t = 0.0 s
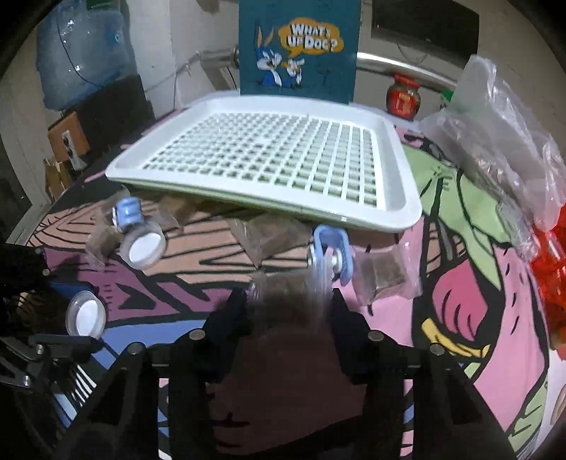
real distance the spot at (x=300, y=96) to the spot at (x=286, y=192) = 392 mm.
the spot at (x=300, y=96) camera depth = 408 mm.
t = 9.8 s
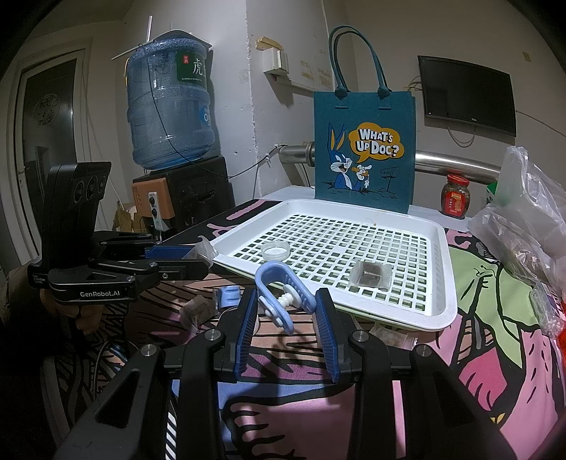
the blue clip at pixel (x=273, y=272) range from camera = 138 mm.
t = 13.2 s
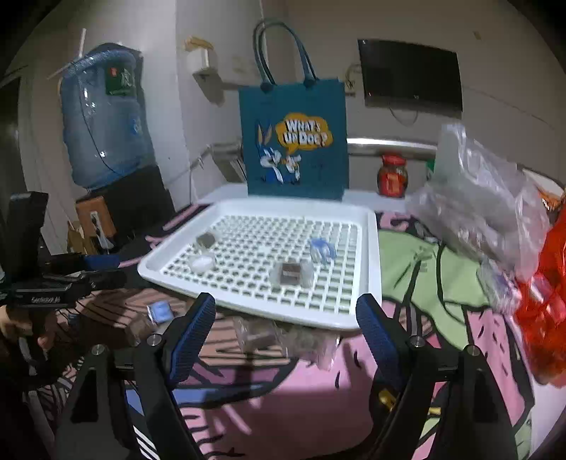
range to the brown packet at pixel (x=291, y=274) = 241 mm.
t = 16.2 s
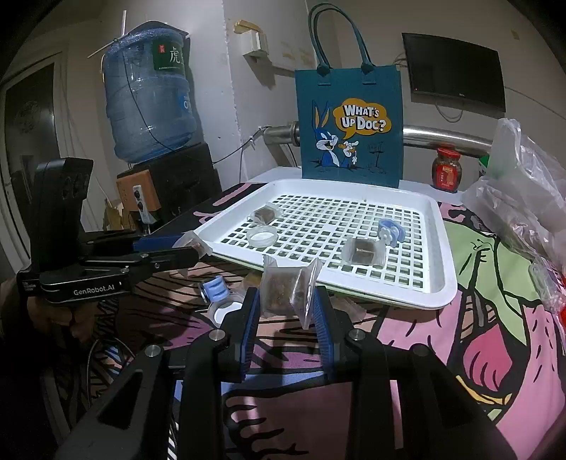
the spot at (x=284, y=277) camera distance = 120 mm.
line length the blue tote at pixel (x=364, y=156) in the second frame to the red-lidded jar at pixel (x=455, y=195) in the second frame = 253 mm.
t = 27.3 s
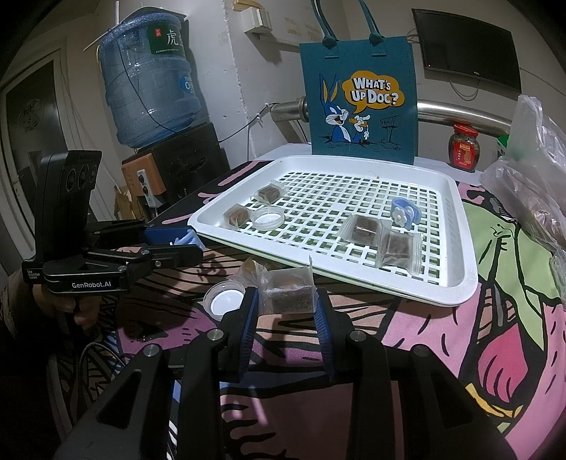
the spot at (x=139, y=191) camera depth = 495 mm.
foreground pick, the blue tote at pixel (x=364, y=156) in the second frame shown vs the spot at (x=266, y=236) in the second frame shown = The spot at (x=266, y=236) in the second frame shown.
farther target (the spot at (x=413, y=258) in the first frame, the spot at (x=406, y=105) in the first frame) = The spot at (x=406, y=105) in the first frame.
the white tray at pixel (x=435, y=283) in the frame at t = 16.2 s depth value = 177 mm.
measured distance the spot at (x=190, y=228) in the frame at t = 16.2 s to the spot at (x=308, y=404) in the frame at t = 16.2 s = 349 mm.
